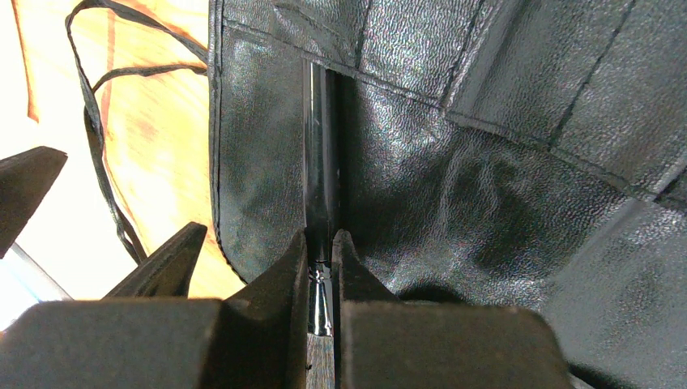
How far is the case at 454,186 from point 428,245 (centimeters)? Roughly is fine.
3 cm
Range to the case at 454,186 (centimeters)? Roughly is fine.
11 cm
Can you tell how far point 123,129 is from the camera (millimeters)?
211 mm
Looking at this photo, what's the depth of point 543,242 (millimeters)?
106 mm
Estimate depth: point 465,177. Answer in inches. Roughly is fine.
4 in
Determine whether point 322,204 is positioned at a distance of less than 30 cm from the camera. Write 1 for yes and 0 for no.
1
